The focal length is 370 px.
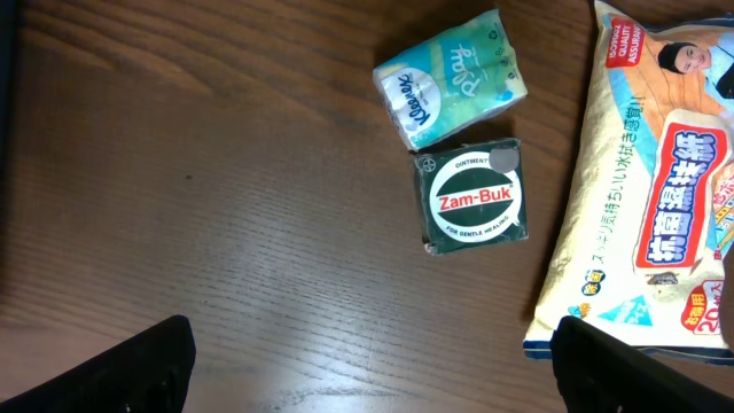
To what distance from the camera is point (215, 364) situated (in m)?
0.267

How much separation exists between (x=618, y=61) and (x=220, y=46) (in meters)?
0.230

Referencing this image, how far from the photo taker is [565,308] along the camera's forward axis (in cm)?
23.4

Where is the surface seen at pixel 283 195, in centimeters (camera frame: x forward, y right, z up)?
(24.5, -5.7, 0.8)

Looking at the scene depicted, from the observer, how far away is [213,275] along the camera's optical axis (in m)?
0.254

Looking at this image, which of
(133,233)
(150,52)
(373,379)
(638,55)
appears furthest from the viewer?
(373,379)

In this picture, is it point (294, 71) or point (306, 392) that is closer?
point (294, 71)

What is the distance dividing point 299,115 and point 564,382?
200 millimetres

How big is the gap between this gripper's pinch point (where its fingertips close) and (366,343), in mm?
184

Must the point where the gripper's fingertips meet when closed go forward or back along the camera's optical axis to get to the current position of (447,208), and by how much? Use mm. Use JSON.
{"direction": "forward", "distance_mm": 130}

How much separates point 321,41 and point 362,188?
9.4 centimetres

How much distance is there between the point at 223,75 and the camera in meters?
0.229

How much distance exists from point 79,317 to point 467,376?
28.0 centimetres

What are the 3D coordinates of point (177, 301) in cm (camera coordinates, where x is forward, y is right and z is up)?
(25.7, -13.4, -6.5)

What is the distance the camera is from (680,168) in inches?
8.14

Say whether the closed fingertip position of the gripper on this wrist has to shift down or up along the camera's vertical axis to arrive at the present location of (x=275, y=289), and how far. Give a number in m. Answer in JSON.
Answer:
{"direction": "down", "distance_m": 0.023}

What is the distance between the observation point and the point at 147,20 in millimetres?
221

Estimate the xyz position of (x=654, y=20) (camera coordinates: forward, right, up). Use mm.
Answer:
(231, 178, 117)

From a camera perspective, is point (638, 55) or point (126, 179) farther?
point (126, 179)

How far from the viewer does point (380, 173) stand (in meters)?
0.244

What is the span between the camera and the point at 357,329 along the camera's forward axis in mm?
265

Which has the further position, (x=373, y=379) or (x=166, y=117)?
(x=373, y=379)

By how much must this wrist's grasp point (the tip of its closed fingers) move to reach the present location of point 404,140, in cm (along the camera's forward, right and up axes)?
(12.4, 2.1, 7.3)

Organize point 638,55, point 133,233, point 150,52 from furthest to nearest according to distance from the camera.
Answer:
point 133,233 → point 150,52 → point 638,55

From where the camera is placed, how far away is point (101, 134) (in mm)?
233

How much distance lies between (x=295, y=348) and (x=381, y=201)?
0.123 m

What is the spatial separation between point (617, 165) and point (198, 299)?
276 millimetres
